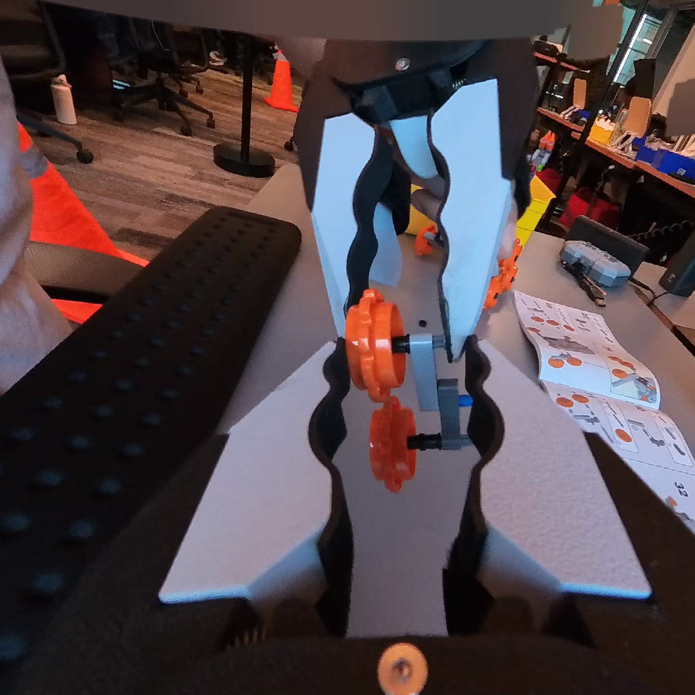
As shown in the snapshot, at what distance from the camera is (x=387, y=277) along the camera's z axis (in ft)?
0.688

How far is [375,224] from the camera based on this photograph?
194mm

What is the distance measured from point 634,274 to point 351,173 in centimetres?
64.8

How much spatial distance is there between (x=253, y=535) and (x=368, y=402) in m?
0.238

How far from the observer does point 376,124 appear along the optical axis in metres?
0.182

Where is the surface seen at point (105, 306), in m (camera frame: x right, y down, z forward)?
(-0.155, -0.025, 0.311)

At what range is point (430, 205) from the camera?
0.227 metres

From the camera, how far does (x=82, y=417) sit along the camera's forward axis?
23.3 centimetres

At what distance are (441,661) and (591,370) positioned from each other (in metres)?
0.392

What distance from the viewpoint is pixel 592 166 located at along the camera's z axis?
11.700ft

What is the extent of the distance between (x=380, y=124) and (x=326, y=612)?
0.220 metres

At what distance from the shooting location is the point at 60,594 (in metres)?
0.166

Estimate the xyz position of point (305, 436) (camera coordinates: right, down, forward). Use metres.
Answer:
(-0.008, 0.019, 0.093)

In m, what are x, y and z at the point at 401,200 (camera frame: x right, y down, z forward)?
(0.029, -0.070, 0.206)

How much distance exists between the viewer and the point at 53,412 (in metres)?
0.234

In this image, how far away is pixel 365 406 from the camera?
0.303m
